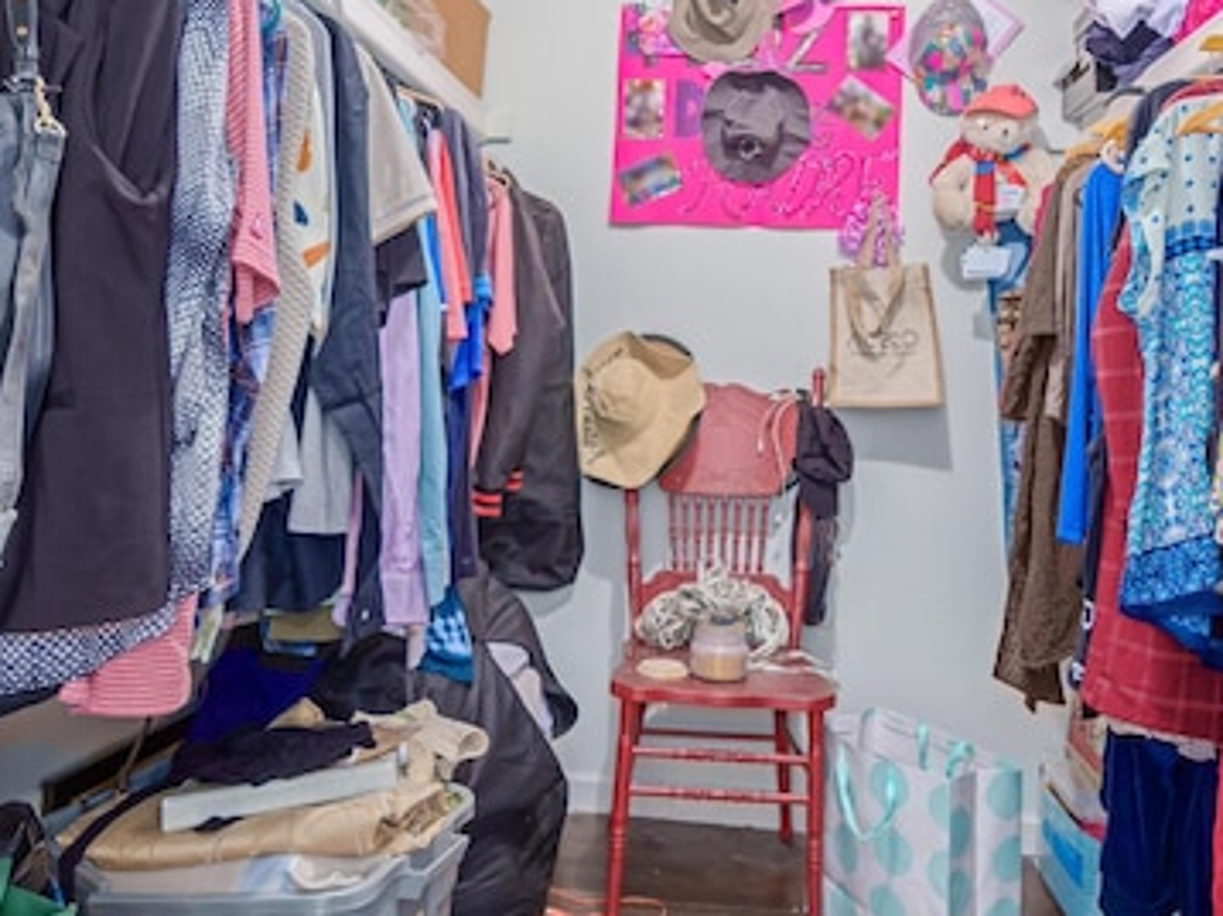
The offset in depth of the spot at [534, 5] relative to the hanging clothes @ [1176, 381] is 1.67 meters.
The camera is separated from the wide-brim hat @ [633, 408] by 3.14 meters.
As the crow flies, the hanging clothes @ [1176, 381] to the wide-brim hat @ [633, 408] is 1.57 meters.
Between the spot at [134, 671] and the spot at [558, 29], the one more in the foreground is the spot at [134, 671].
The spot at [804, 589] is at a depth of 3.13 meters.
Measured in 3D, the distance from the spot at [534, 5] to the spot at [804, 589] is 1.57 meters.
distance from the spot at [134, 671] to the spot at [558, 29] is roughly 2.39 meters
